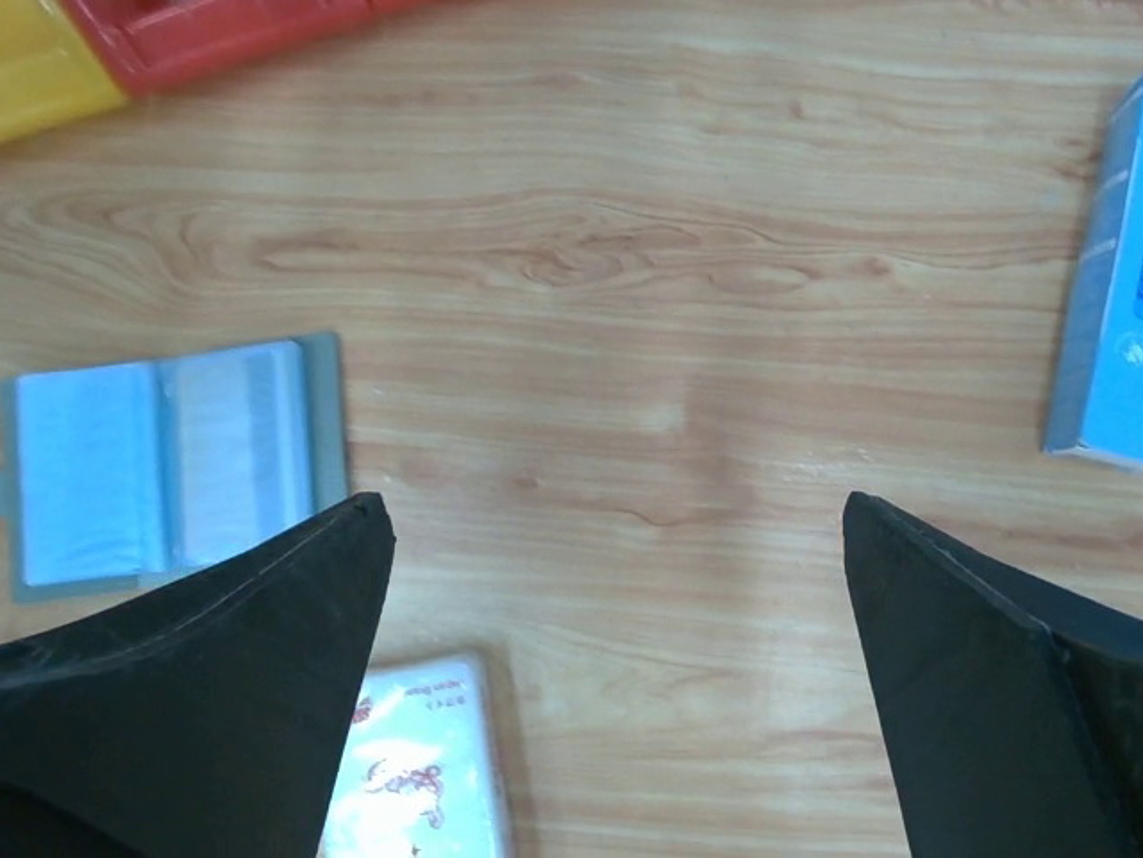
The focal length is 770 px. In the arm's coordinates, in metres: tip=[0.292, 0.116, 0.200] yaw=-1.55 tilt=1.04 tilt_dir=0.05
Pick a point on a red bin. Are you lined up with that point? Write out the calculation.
Red bin: pixel (163, 40)
Going straight down, the gripper lands at: (635, 537)
Offset right in the picture ~ -0.206 m
Offset up in the picture ~ 0.220 m
Picture right, in the arm's axes = (cos(yaw), sin(yaw)) = (cos(-1.55), sin(-1.55)) = (0.021, -1.000)
Picture up, in the arm's axes = (-sin(yaw), cos(yaw)) = (1.000, 0.021)
Move = offset right * picture right + offset up * picture up = -0.206 * (0.021, -1.000) + 0.220 * (1.000, 0.021) = (0.216, 0.211) m
New position = tip + move = (0.292, 0.116) + (0.216, 0.211) = (0.508, 0.327) m
Distance to move = sqrt(0.216**2 + 0.211**2) = 0.302 m
Lined up (within 0.02 m)? 0.302 >= 0.02, so no
